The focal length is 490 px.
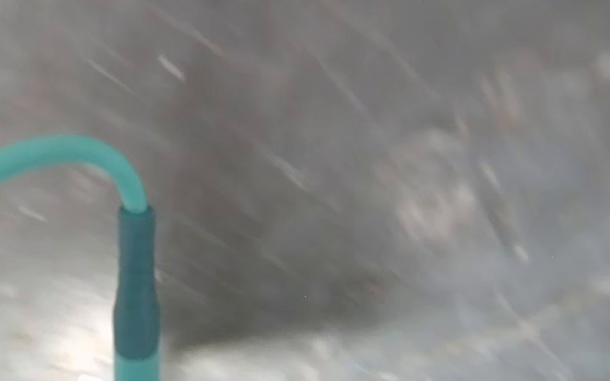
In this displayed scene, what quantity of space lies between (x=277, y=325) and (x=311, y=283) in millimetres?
12

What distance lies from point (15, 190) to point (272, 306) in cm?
6.1

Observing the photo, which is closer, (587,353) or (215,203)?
(215,203)

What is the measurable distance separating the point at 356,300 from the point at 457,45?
0.164ft

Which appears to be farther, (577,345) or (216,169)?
(577,345)

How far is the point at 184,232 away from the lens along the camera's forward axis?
0.333 ft

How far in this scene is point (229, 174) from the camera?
0.323 feet

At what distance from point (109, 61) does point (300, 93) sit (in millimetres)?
37

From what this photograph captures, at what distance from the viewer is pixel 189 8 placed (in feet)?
0.283

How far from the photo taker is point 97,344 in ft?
0.356

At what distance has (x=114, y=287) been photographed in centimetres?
10.4

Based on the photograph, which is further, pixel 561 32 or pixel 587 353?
pixel 587 353

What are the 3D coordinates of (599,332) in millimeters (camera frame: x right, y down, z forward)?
(53, 25, 120)

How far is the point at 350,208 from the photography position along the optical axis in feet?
0.341

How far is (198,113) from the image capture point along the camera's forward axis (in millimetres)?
93

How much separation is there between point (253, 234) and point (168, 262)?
19mm

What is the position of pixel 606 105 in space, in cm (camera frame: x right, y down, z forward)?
(4.8, -1.4, 10.3)

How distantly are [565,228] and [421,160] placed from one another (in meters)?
0.029

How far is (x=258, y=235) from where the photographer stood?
104mm

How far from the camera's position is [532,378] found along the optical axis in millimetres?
122

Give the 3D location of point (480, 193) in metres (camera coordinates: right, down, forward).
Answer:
(0.030, 0.000, 0.106)
